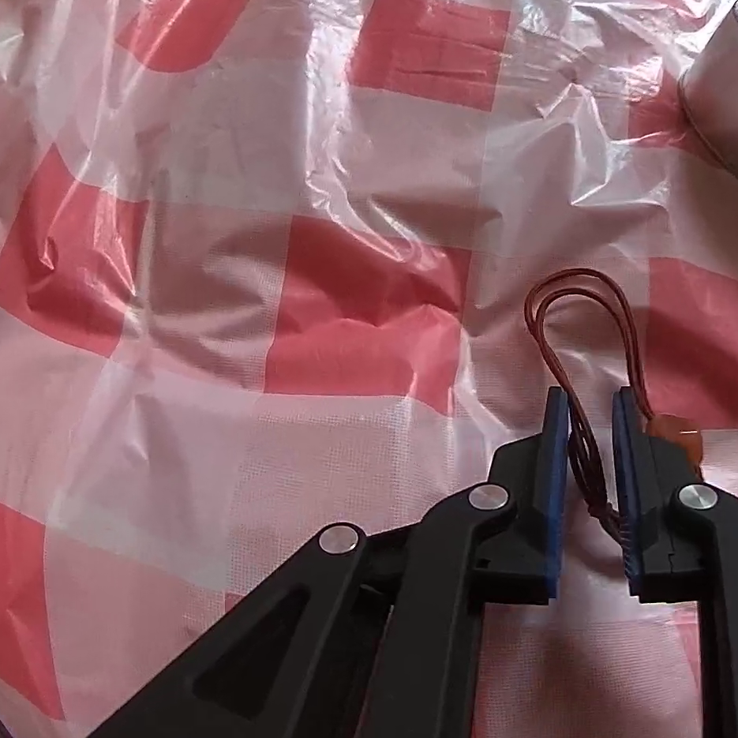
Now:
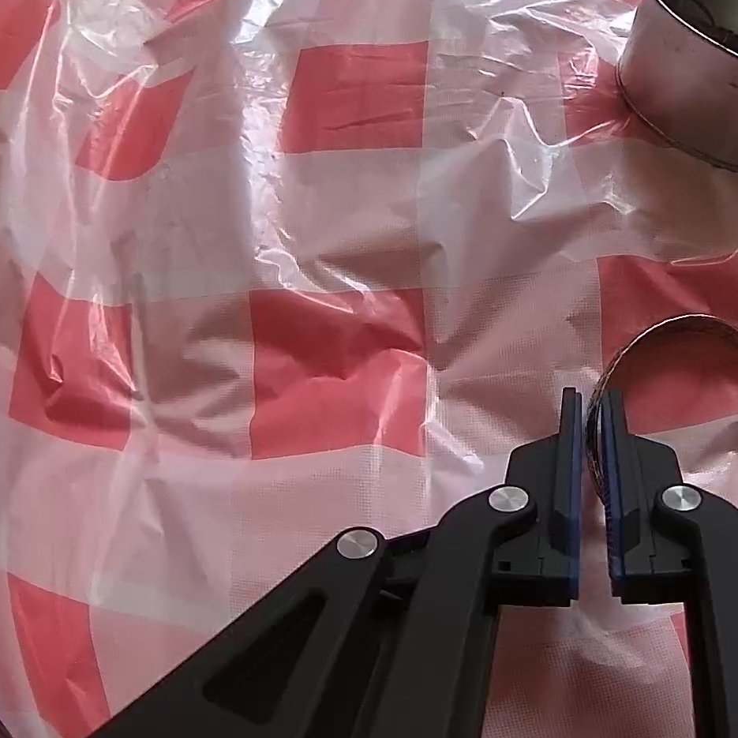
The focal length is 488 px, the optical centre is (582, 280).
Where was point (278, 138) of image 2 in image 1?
[345, 68]
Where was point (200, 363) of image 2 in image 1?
[220, 279]
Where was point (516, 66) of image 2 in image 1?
[589, 58]
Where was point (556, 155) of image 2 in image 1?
[617, 151]
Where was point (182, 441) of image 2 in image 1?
[183, 360]
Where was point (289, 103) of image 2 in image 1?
[361, 37]
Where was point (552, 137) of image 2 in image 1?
[615, 133]
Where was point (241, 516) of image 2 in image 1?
[246, 453]
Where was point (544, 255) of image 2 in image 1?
[599, 243]
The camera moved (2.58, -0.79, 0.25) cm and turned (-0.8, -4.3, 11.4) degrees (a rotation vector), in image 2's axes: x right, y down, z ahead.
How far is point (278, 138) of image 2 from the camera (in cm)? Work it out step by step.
Match in image 1: (345, 68)
Lens distortion: too large to triangulate
Depth ≈ 14.5 cm
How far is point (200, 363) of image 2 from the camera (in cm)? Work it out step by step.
Match in image 1: (220, 279)
Lens distortion: too large to triangulate
Depth ≈ 11.4 cm
